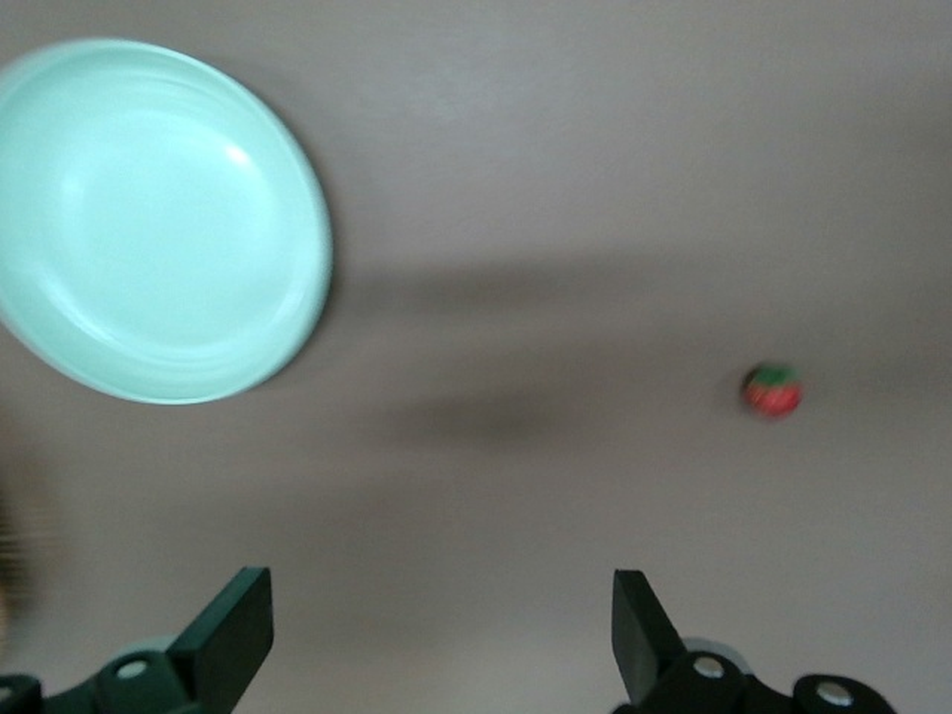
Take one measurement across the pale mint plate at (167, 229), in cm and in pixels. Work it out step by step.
True size ≈ 19.9 cm
Edges: (165, 49), (165, 402)
Apparent size = 402 - 49 = 353 px
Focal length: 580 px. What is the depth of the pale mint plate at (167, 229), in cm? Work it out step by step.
Distance = focal length * true size / apparent size = 580 * 19.9 / 353 = 32.7 cm
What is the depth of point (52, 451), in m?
0.386
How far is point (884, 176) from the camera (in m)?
0.338
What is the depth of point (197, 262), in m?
0.345
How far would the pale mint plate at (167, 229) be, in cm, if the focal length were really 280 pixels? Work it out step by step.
Distance = focal length * true size / apparent size = 280 * 19.9 / 353 = 15.8 cm
